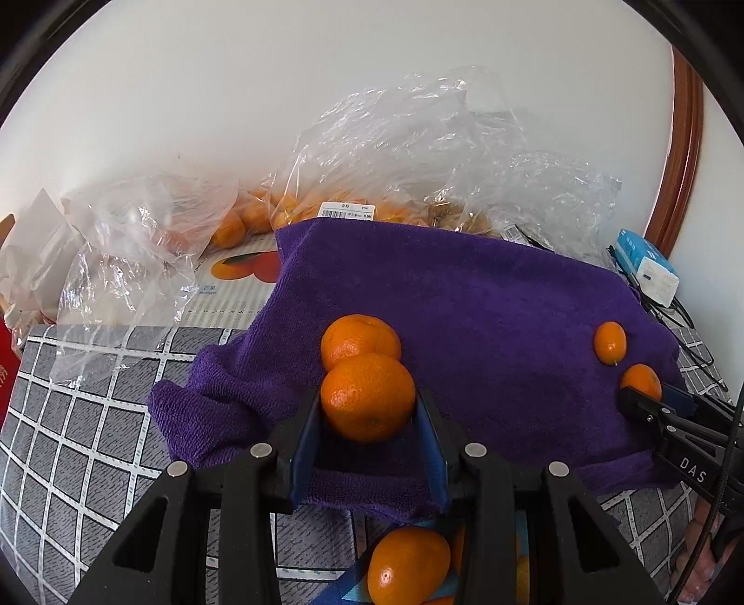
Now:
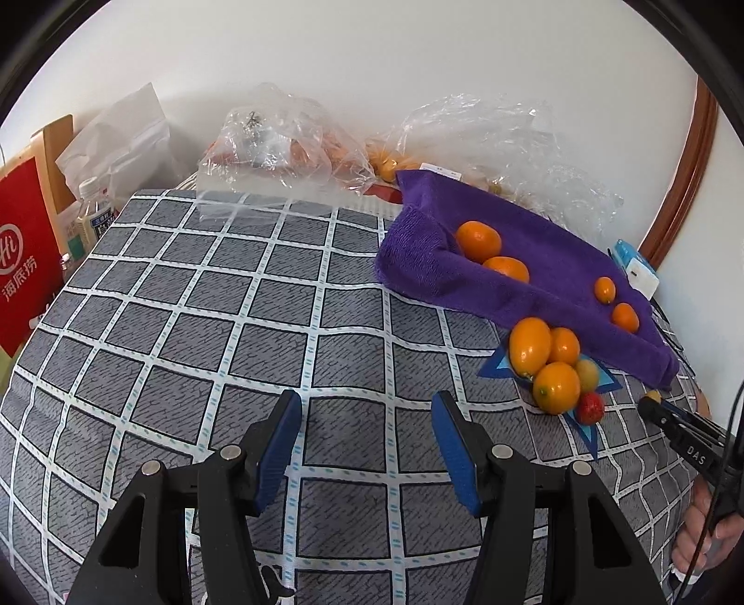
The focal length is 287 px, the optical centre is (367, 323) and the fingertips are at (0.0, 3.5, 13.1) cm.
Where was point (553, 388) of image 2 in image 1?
out of view
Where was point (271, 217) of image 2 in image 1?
[111, 361]
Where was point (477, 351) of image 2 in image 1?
[315, 571]
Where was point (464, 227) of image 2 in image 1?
[328, 333]
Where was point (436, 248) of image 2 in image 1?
[203, 455]
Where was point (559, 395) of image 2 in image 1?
out of view
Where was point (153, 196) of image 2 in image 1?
[38, 337]
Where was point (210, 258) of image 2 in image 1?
[66, 427]
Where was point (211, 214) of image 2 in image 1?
[70, 364]
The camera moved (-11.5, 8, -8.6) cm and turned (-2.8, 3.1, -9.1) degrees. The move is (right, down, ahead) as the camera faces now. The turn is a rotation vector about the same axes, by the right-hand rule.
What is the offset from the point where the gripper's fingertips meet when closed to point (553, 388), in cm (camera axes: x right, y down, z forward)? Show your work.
Same point in image 1: out of view, so can't triangulate
Depth: about 14.3 cm
Right of the camera: about 11.1 cm
Down from the camera: about 4.0 cm
From the fingertips = (right, down, depth) - fingertips = (11.1, 4.0, 14.3) - (0.0, 3.5, 13.1) = (11.1, 0.5, 1.2) cm
Is that point where the fingertips would close? no
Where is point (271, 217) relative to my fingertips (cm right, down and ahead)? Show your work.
Same point in image 1: (111, 361)
Lens distortion: too large to triangulate
Depth: about 22.0 cm
Right of the camera: about -8.1 cm
Down from the camera: about -8.9 cm
From the fingertips = (right, down, depth) - fingertips = (-8.1, -8.9, 22.0) - (0.0, 3.5, 13.1) = (-8.1, -12.4, 8.9) cm
Is that point where the fingertips would close? no
